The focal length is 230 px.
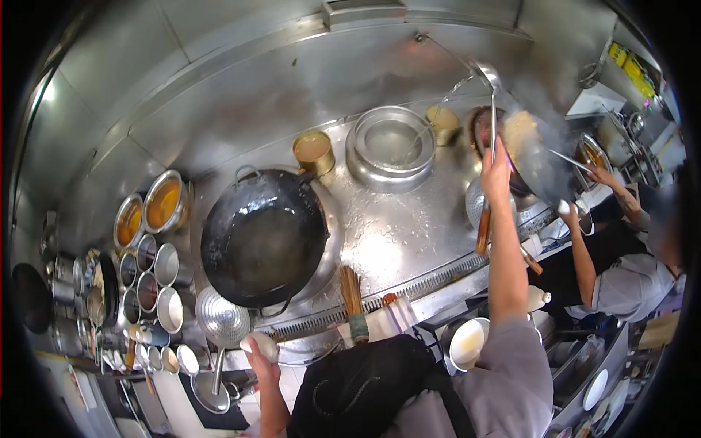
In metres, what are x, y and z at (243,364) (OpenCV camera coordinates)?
(-0.385, 0.532, 0.614)

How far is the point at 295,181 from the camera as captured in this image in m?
0.756

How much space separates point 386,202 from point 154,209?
3.496 feet

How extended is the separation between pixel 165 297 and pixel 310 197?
714mm

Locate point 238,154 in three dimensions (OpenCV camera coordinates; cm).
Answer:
(-51.4, -29.2, 91.7)

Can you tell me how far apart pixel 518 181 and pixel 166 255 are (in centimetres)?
135.3

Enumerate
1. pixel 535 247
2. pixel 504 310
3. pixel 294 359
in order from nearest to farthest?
pixel 504 310
pixel 294 359
pixel 535 247

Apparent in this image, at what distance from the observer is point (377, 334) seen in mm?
639

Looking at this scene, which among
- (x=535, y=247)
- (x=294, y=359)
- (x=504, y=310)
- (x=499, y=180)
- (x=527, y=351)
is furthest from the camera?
(x=535, y=247)

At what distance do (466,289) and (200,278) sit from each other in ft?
3.540

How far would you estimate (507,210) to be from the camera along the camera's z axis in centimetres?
37.7

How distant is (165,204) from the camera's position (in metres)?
0.808

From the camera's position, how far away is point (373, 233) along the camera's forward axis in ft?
2.728

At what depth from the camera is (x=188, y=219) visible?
2.731 ft

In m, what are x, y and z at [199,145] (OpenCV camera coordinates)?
(-0.701, -0.334, 0.838)

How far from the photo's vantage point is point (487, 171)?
1.376 ft

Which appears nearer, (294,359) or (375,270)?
(294,359)

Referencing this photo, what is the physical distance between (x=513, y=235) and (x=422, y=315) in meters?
0.418

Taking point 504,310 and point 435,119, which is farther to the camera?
point 435,119

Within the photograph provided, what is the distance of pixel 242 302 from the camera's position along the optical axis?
0.596m

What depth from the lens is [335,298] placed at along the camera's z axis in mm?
760

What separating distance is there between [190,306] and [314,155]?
78.5 centimetres

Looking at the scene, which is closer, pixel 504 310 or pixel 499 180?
pixel 504 310
